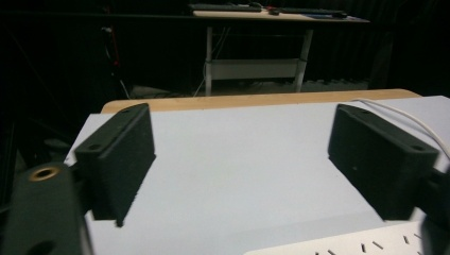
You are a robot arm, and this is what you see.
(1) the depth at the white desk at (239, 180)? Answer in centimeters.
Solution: 29.3 cm
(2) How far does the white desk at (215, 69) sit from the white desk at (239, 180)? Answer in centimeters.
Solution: 166.8 cm
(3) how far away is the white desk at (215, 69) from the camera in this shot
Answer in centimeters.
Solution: 186.9 cm
